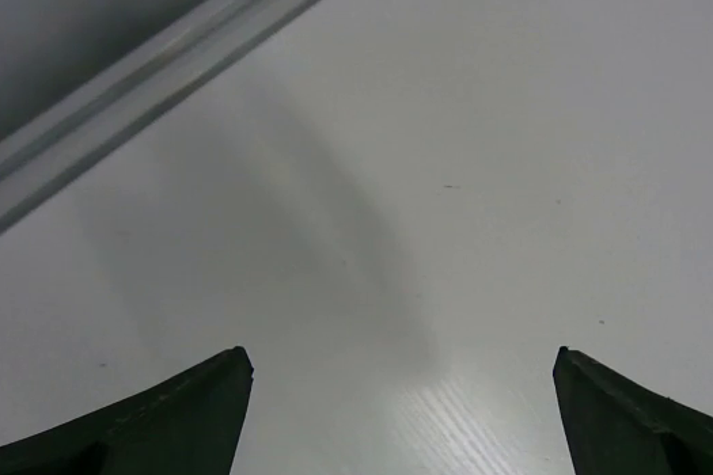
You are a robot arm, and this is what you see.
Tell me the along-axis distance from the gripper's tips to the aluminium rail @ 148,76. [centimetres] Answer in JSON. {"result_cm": 20.1}
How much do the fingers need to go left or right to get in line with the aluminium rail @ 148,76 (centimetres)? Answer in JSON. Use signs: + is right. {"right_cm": -14.5}
